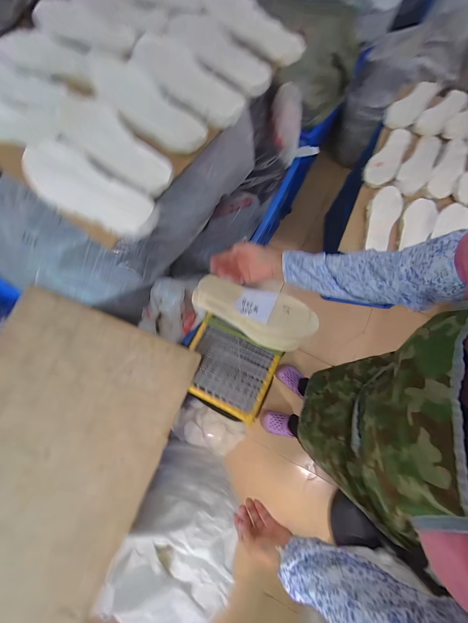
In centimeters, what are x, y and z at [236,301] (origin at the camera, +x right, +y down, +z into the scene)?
(0.6, -2.5, 57.9)

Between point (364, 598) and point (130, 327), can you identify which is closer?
point (364, 598)

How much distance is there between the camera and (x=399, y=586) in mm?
302

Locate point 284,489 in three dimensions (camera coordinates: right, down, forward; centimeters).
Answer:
(22.7, 79.5, 105.4)

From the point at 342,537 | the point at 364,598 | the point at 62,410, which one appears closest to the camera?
the point at 364,598

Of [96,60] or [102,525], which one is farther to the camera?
[102,525]

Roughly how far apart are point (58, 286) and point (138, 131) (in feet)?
1.325

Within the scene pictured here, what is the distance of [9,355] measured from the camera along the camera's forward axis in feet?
1.925

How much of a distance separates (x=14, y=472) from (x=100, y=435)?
0.211 metres

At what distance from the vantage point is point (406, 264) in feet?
1.122

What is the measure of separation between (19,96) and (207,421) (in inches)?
40.76

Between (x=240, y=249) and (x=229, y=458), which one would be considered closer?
(x=240, y=249)

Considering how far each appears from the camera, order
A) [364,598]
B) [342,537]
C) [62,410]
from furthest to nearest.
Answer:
[342,537] > [62,410] > [364,598]

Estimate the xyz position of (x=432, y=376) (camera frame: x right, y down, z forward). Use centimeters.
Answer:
(19.7, 6.4, 23.3)

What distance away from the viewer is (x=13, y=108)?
0.423 m

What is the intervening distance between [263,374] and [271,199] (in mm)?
713

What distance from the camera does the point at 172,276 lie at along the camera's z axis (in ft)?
2.631

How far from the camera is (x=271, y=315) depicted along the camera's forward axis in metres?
0.568

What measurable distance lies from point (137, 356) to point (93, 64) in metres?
0.597

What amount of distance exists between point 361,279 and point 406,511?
1.055ft

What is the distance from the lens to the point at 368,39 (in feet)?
3.162

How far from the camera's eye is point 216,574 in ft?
2.331

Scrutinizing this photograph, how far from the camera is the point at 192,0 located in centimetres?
47.5
